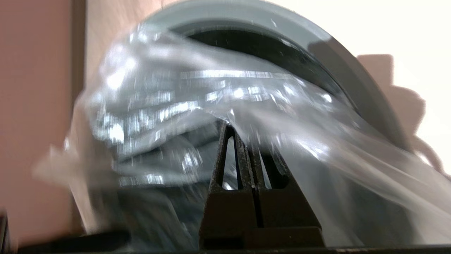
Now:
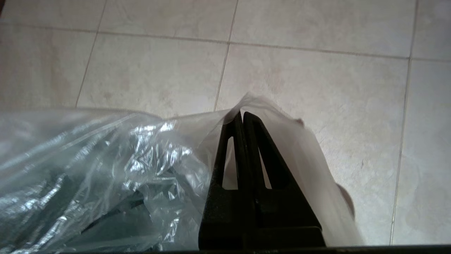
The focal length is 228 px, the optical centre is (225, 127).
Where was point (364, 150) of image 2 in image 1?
out of view
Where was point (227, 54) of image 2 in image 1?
out of view
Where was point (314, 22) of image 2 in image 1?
out of view
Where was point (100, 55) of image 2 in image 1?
out of view
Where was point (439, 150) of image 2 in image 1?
out of view
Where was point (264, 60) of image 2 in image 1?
out of view
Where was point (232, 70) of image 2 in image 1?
out of view
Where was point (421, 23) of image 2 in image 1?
out of view
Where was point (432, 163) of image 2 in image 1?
out of view
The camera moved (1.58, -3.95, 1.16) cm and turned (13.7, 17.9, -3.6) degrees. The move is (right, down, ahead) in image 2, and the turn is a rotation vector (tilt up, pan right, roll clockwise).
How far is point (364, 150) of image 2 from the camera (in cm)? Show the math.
Match in image 1: out of view, so can't triangulate
Estimated depth ≈ 32.5 cm
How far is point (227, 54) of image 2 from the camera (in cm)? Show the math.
Match in image 1: out of view, so can't triangulate
Estimated depth ≈ 40.4 cm
